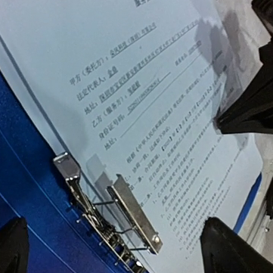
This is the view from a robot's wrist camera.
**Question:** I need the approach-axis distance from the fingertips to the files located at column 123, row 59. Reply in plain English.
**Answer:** 9.5 cm from the fingertips.

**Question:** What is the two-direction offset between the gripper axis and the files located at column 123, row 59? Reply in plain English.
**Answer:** Shift 0.5 cm right and 4.3 cm up.

